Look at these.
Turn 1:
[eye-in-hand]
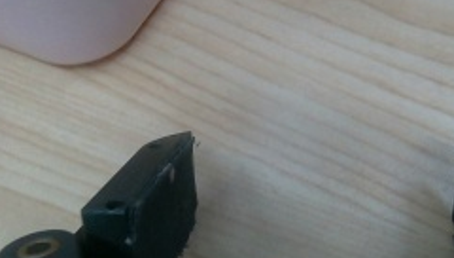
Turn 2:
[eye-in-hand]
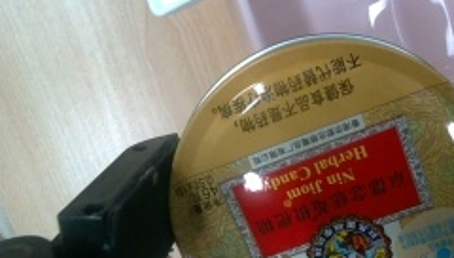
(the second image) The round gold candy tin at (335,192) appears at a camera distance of 3.0 inches.
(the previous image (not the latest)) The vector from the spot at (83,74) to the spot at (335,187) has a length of 3.3 inches.
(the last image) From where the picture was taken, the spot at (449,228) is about 3.0 inches away.
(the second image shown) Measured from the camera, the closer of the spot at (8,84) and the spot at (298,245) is the spot at (298,245).
